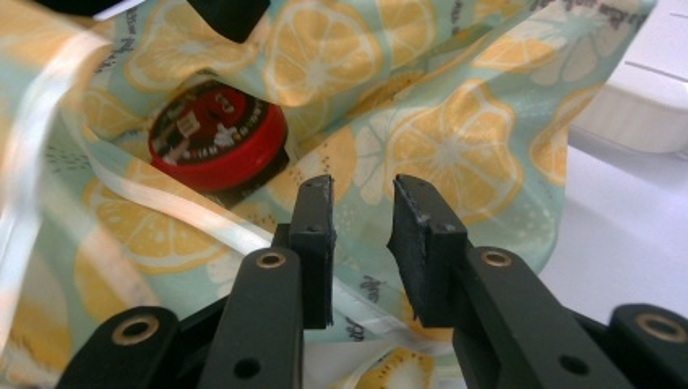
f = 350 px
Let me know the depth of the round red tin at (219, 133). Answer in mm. 156 millimetres
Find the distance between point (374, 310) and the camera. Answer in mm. 98 millimetres
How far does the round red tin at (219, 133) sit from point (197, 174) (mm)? 21 millimetres
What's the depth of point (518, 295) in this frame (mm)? 62 millimetres
